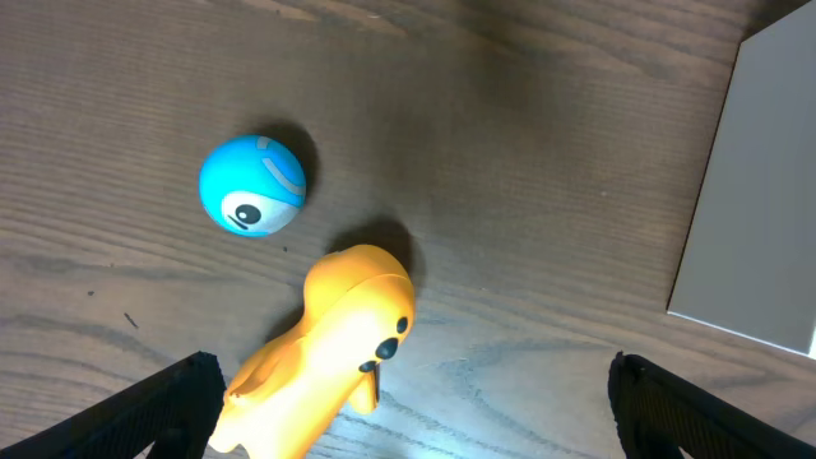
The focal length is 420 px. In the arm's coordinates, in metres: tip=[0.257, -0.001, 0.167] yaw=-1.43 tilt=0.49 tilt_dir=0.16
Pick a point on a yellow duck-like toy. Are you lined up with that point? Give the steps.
Yellow duck-like toy: at (310, 371)
Going straight down, the gripper lands at: (410, 302)
Error right in the image ≈ -0.050 m
Error up in the image ≈ -0.035 m
Image right, in the arm's axes = (cos(yaw), sin(yaw)) = (cos(-1.43), sin(-1.43)) = (0.140, -0.990)
Image up, in the arm's axes = (-sin(yaw), cos(yaw)) = (0.990, 0.140)
Move = error right × image right + error up × image up = -0.050 × (0.140, -0.990) + (-0.035) × (0.990, 0.140) = (-0.042, 0.045) m
New position = tip + move = (0.257, -0.001) + (-0.042, 0.045) = (0.215, 0.044) m
Distance to move = √((-0.042)² + 0.045²) = 0.062 m
Lined up (within 0.02 m)? 0.062 ≥ 0.02, so no
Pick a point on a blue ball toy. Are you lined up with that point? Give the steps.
Blue ball toy: at (250, 177)
Going straight down, the gripper lands at: (410, 302)
Error right in the image ≈ -0.086 m
Error up in the image ≈ 0.065 m
Image right, in the arm's axes = (cos(yaw), sin(yaw)) = (cos(-1.43), sin(-1.43)) = (0.140, -0.990)
Image up, in the arm's axes = (-sin(yaw), cos(yaw)) = (0.990, 0.140)
Move = error right × image right + error up × image up = -0.086 × (0.140, -0.990) + 0.065 × (0.990, 0.140) = (0.052, 0.094) m
New position = tip + move = (0.257, -0.001) + (0.052, 0.094) = (0.309, 0.093) m
Distance to move = √(0.052² + 0.094²) = 0.107 m
Lined up (within 0.02 m)? 0.107 ≥ 0.02, so no
